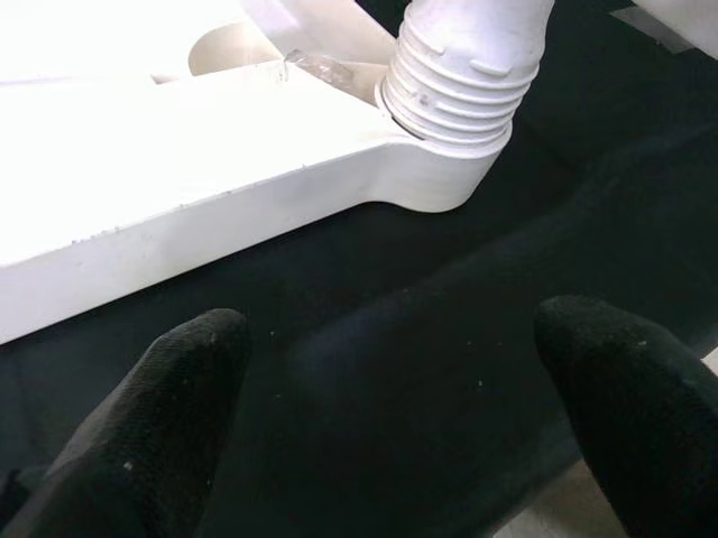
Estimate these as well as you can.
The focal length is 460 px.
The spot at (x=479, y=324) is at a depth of 232 mm.
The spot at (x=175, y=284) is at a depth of 205 mm.
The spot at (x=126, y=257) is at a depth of 178 mm.
